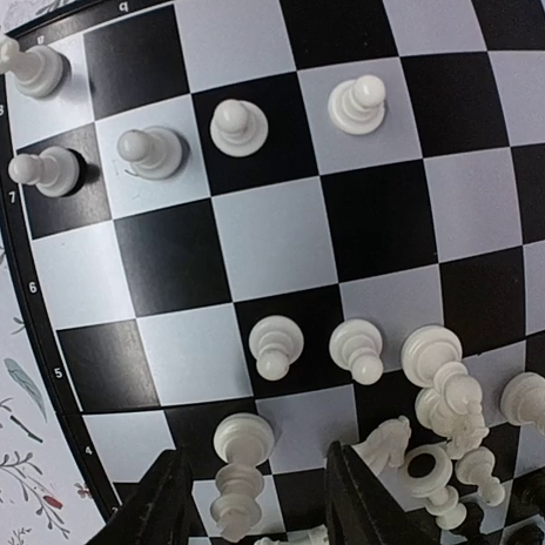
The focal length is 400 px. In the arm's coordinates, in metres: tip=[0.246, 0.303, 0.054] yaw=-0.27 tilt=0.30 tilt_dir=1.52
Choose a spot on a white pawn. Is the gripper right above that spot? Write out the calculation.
White pawn: pixel (240, 127)
Where the gripper would land: (261, 413)
Error right in the picture ≈ -0.003 m
Error up in the picture ≈ 0.084 m
Picture right, in the arm's axes = (cos(yaw), sin(yaw)) = (cos(-0.27), sin(-0.27)) = (0.964, -0.267)
Picture up, in the arm's axes = (-sin(yaw), cos(yaw)) = (0.267, 0.964)
Move = error right · picture right + error up · picture up = -0.003 · (0.964, -0.267) + 0.084 · (0.267, 0.964) = (0.020, 0.082) m
New position = tip + move = (0.246, 0.303) + (0.020, 0.082) = (0.266, 0.385) m
Distance to move = √(0.020² + 0.082²) = 0.084 m
Lined up (within 0.02 m)? 0.084 ≥ 0.02, so no
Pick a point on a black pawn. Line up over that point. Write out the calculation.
Black pawn: pixel (535, 492)
Where the gripper would land: (261, 413)
Error right in the picture ≈ 0.110 m
Error up in the picture ≈ -0.046 m
Picture right, in the arm's axes = (cos(yaw), sin(yaw)) = (cos(-0.27), sin(-0.27)) = (0.964, -0.267)
Picture up, in the arm's axes = (-sin(yaw), cos(yaw)) = (0.267, 0.964)
Move = error right · picture right + error up · picture up = 0.110 · (0.964, -0.267) + (-0.046) · (0.267, 0.964) = (0.094, -0.074) m
New position = tip + move = (0.246, 0.303) + (0.094, -0.074) = (0.340, 0.229) m
Distance to move = √(0.094² + (-0.074)²) = 0.120 m
Lined up before the move (within 0.02 m)? 0.120 ≥ 0.02, so no
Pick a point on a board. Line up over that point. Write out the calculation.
Board: pixel (472, 216)
Where the gripper would land: (261, 413)
Error right in the picture ≈ 0.066 m
Error up in the picture ≈ 0.061 m
Picture right, in the arm's axes = (cos(yaw), sin(yaw)) = (cos(-0.27), sin(-0.27)) = (0.964, -0.267)
Picture up, in the arm's axes = (-sin(yaw), cos(yaw)) = (0.267, 0.964)
Move = error right · picture right + error up · picture up = 0.066 · (0.964, -0.267) + 0.061 · (0.267, 0.964) = (0.080, 0.041) m
New position = tip + move = (0.246, 0.303) + (0.080, 0.041) = (0.326, 0.344) m
Distance to move = √(0.080² + 0.041²) = 0.090 m
Lined up before the move (within 0.02 m)? 0.090 ≥ 0.02, so no
